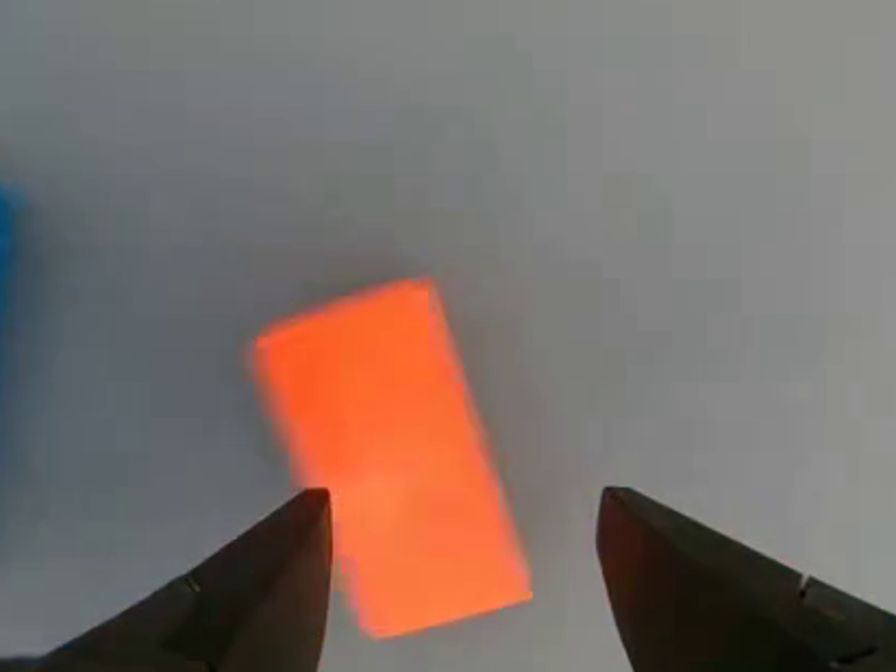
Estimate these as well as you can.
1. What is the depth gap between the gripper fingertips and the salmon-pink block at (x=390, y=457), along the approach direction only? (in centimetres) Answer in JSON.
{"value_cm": 0.5}
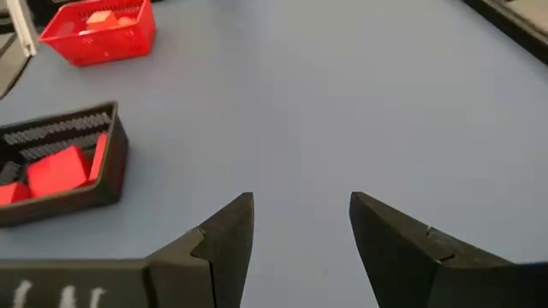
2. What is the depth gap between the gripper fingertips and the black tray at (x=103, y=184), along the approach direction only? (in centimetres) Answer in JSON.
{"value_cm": 13.1}
